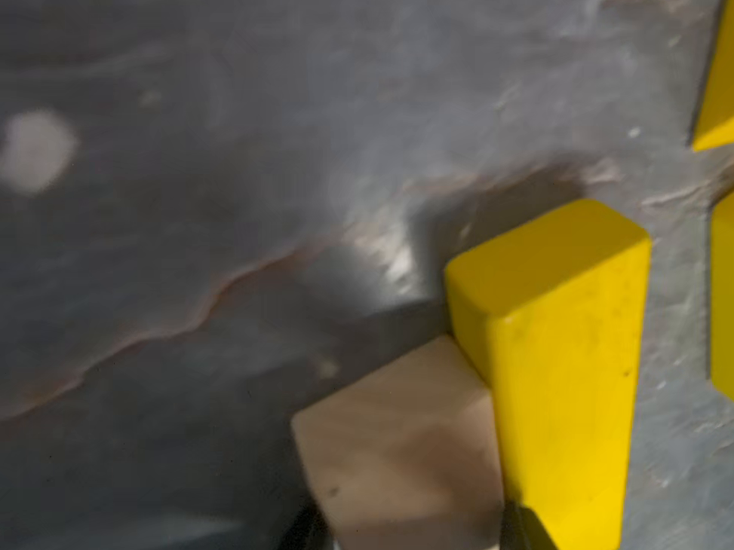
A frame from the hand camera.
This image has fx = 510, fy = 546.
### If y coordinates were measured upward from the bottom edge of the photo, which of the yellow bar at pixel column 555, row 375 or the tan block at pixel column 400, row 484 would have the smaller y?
the tan block

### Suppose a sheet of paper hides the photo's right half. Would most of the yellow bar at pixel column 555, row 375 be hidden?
yes

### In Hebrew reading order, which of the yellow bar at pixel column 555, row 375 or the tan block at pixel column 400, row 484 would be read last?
the tan block

